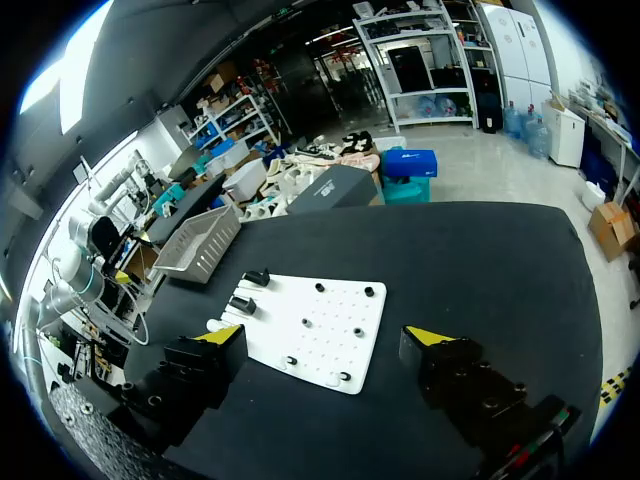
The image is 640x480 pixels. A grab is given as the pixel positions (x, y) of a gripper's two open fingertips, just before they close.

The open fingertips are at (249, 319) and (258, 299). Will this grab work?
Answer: Yes

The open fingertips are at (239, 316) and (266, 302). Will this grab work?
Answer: No

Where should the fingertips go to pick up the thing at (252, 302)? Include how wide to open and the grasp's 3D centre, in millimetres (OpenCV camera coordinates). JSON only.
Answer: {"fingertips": [[241, 295], [255, 321]], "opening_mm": 77, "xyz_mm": [-139, 103, 357]}

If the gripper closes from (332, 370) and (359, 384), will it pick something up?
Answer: Yes

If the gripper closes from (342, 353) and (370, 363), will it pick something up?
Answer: No

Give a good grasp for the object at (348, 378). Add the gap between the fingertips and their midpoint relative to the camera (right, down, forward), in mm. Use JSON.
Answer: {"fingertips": [[332, 370], [359, 382]], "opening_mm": 38, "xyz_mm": [26, 152, 223]}

